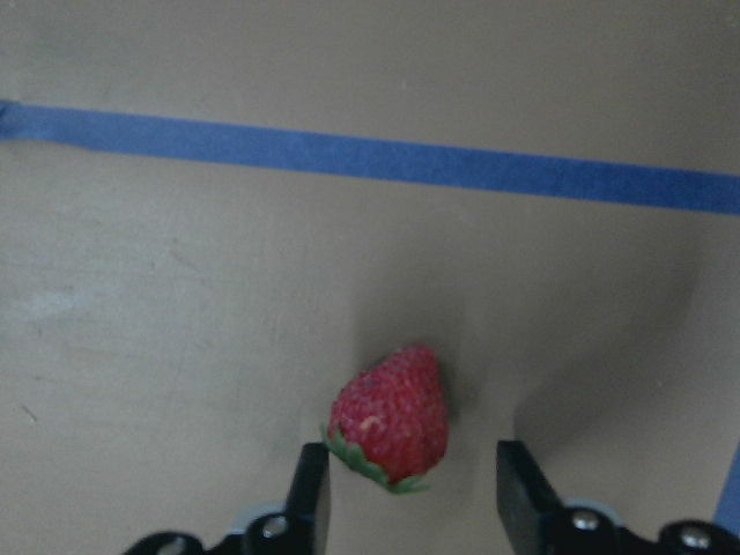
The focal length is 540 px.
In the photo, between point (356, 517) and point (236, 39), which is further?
point (356, 517)

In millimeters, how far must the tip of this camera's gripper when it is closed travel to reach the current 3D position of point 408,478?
25

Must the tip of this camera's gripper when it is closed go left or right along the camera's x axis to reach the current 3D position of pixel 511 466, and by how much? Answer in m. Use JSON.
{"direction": "right", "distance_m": 0.024}

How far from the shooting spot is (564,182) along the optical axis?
138mm

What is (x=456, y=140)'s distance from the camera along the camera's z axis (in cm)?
13.7

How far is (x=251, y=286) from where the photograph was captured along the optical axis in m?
0.15

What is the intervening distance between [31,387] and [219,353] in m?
0.06

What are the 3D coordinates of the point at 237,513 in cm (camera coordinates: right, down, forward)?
(-4.2, 7.4, 17.0)

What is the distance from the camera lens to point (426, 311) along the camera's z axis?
0.15 metres

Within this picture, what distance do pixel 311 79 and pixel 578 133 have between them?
0.07 m

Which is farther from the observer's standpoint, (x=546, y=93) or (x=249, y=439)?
(x=249, y=439)

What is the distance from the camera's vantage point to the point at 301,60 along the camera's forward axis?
13.3 cm

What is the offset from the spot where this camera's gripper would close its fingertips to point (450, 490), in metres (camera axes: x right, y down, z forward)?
(0.012, 0.007, 0.005)

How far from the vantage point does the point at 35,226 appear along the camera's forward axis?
14.6 cm

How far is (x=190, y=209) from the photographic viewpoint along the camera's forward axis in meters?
0.14

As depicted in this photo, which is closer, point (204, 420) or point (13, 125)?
point (13, 125)

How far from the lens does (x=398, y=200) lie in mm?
141

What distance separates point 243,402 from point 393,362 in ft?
0.16

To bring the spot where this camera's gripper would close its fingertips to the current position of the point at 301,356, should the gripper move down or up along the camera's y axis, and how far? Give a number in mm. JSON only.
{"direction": "up", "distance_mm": 36}

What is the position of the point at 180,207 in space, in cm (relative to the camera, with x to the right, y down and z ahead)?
(-5.1, -1.9, 14.4)

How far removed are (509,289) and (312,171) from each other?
0.06 meters

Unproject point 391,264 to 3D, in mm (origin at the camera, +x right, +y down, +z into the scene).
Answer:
(5, -4, 146)

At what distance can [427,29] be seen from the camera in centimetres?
13.0

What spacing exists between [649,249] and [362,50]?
0.09 meters

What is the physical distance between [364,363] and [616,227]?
3.06 inches
